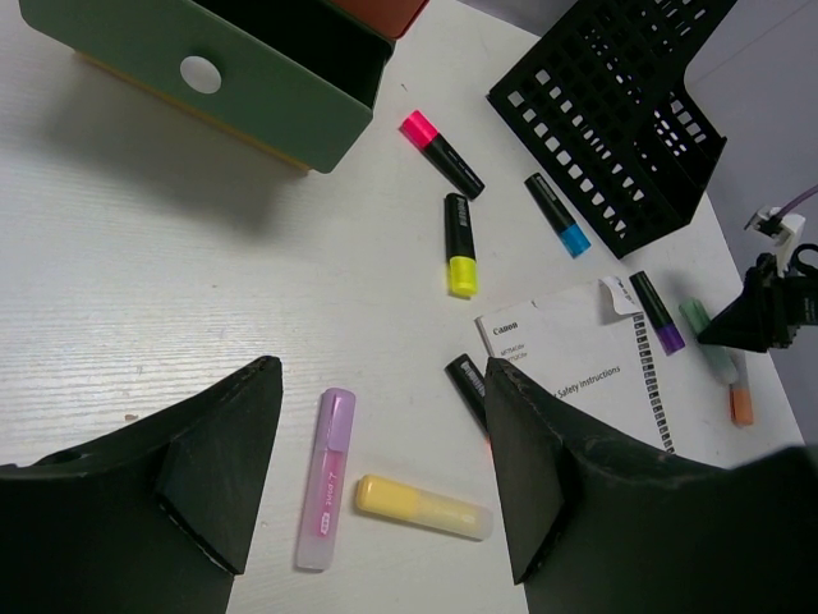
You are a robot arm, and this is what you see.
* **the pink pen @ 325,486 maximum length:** 12 cm
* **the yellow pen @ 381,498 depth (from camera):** 35 cm
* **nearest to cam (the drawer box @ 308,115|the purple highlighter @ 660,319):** The drawer box
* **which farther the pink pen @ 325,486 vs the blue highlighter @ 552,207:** The blue highlighter
